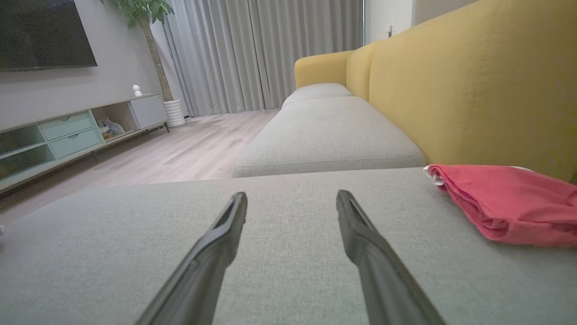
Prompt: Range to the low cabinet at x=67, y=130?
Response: 1.73 m

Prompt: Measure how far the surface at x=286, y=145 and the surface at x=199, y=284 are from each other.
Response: 0.63 m

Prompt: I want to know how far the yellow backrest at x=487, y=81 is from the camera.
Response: 0.44 m

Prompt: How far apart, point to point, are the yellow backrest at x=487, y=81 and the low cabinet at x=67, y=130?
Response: 2.56 m

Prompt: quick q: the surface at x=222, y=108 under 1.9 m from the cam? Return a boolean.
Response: False

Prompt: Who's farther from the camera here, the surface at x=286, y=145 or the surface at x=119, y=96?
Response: The surface at x=119, y=96

